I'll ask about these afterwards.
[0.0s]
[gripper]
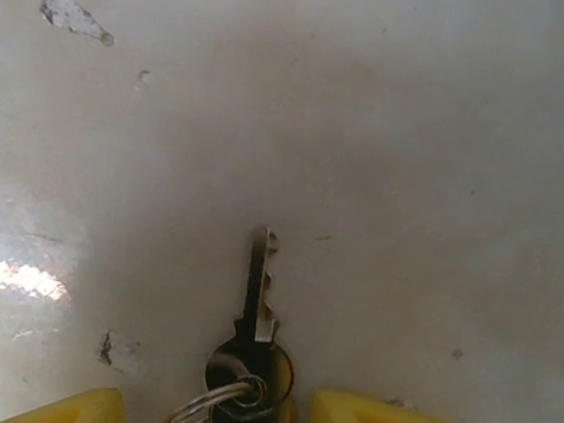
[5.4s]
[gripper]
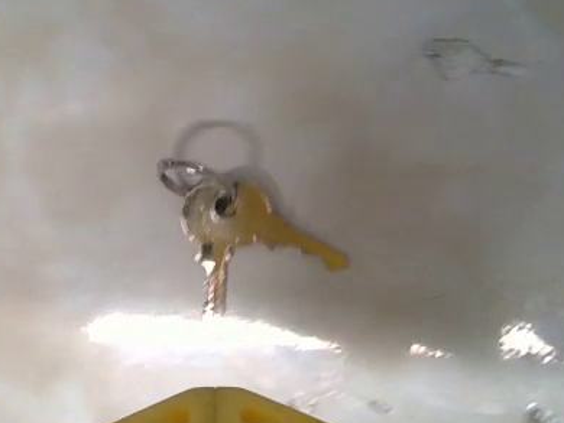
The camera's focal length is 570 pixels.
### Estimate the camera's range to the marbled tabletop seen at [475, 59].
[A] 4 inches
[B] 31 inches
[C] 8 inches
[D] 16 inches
A

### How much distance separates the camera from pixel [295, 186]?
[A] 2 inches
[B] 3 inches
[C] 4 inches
C

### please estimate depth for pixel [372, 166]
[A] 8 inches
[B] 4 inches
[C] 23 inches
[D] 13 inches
B

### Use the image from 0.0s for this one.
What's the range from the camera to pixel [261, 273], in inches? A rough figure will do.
3 inches

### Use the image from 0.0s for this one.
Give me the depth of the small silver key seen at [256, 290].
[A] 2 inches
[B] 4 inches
B

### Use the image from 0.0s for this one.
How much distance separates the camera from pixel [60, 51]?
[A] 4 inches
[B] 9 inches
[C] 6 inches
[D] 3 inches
D

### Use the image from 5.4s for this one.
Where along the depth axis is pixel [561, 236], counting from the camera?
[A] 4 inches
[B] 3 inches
A

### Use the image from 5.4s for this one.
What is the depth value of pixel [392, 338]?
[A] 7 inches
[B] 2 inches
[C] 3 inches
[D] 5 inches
D

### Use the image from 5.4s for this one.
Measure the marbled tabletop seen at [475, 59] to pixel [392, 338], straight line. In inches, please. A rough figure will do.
2 inches

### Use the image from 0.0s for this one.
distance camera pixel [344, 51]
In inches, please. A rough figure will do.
3 inches

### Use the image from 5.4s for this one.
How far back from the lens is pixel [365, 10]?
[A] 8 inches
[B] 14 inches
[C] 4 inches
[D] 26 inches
C

